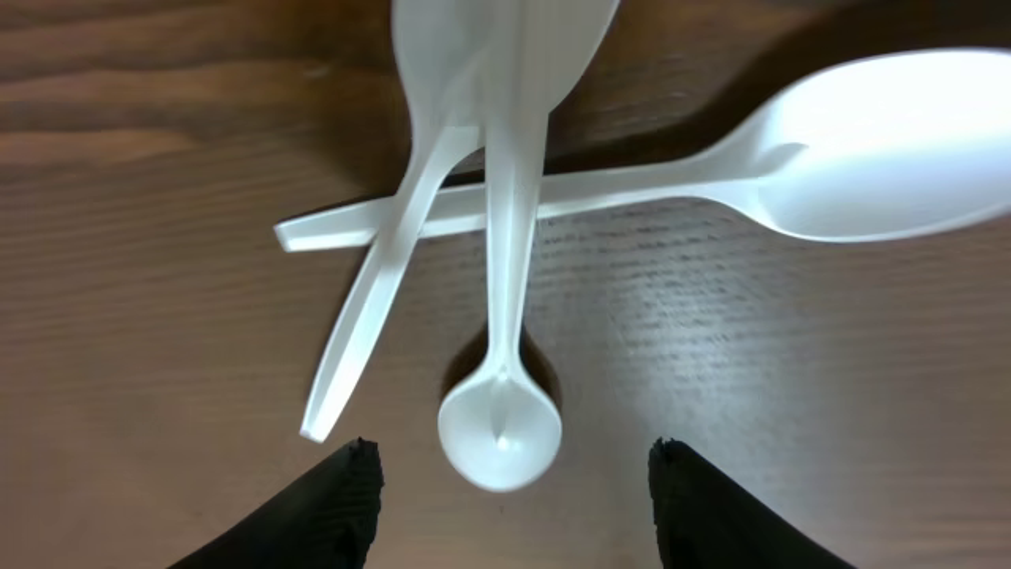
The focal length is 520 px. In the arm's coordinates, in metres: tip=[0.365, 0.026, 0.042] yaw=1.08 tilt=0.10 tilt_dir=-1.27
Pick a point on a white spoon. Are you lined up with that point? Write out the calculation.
White spoon: pixel (896, 119)
Spot straight below the gripper: (516, 338)
Error right in the picture ≈ 0.070 m
Error up in the picture ≈ 0.057 m
Picture right, in the arm's axes = (cos(yaw), sin(yaw)) = (cos(1.08), sin(1.08)) = (0.471, 0.882)
Picture up, in the arm's axes = (-sin(yaw), cos(yaw)) = (-0.882, 0.471)
Move = error right * picture right + error up * picture up = 0.070 * (0.471, 0.882) + 0.057 * (-0.882, 0.471) = (-0.017, 0.089) m
New position = tip + move = (0.365, 0.026) + (-0.017, 0.089) = (0.348, 0.115) m
Distance to move = sqrt((-0.017)^2 + 0.089^2) = 0.091 m
Lined up (within 0.02 m)? 0.091 >= 0.02, so no
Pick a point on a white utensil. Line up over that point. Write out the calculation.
White utensil: pixel (499, 421)
Spot straight below the gripper: (516, 338)
Error right in the picture ≈ -0.004 m
Error up in the picture ≈ -0.028 m
Picture right, in the arm's axes = (cos(yaw), sin(yaw)) = (cos(1.08), sin(1.08)) = (0.471, 0.882)
Picture up, in the arm's axes = (-sin(yaw), cos(yaw)) = (-0.882, 0.471)
Move = error right * picture right + error up * picture up = -0.004 * (0.471, 0.882) + (-0.028) * (-0.882, 0.471) = (0.023, -0.017) m
New position = tip + move = (0.365, 0.026) + (0.023, -0.017) = (0.388, 0.009) m
Distance to move = sqrt(0.023^2 + (-0.017)^2) = 0.029 m
Lined up to begin with (within 0.02 m)? 0.029 >= 0.02, so no
